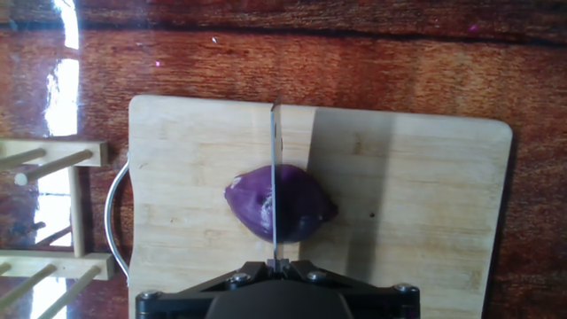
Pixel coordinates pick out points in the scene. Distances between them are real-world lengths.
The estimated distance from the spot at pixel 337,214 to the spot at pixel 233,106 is 13.4 centimeters.
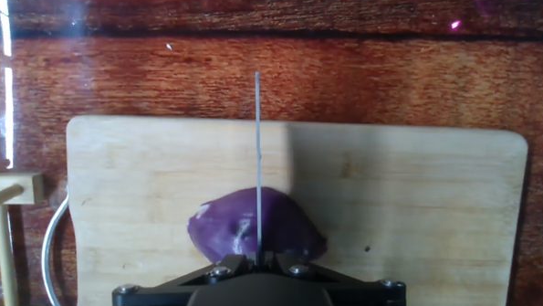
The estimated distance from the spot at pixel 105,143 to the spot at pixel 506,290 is 32.3 centimeters.
